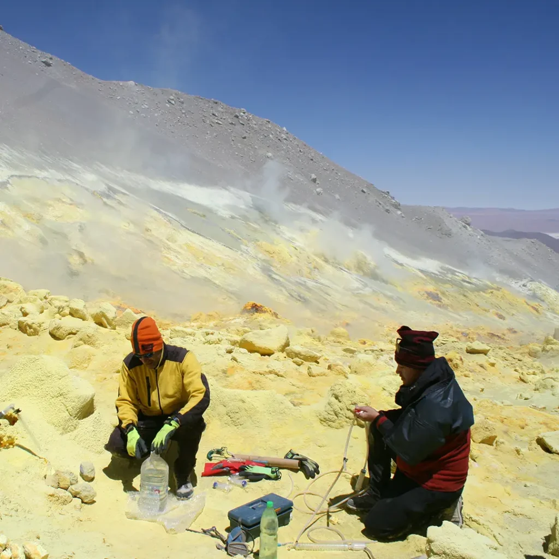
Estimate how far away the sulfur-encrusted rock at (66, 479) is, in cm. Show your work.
Edge pixels: (56, 479), (77, 479)
Actual size ~ 12.9 cm
Size in the image = 77 - 56 = 21 px
Focal length ~ 500 px
Distance from the camera = focal length * actual size / size in the image = 500 * 12.9 / 21 = 307.1 cm
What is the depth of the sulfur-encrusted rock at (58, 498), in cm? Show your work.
Edge pixels: (47, 493), (72, 500)
Actual size ~ 14.6 cm
Size in the image = sqrt((72 - 47)**2 + (500 - 493)**2) = 26 px
Distance from the camera = focal length * actual size / size in the image = 500 * 14.6 / 26 = 280.8 cm
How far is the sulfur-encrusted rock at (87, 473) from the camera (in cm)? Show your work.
Edge pixels: (87, 461), (87, 481)
Actual size ~ 13.1 cm
Size in the image = 481 - 461 = 20 px
Distance from the camera = focal length * actual size / size in the image = 500 * 13.1 / 20 = 327.5 cm
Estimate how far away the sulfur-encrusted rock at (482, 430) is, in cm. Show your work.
Edge pixels: (470, 433), (497, 433)
Actual size ~ 26.4 cm
Size in the image = 497 - 470 = 27 px
Distance from the camera = focal length * actual size / size in the image = 500 * 26.4 / 27 = 488.9 cm
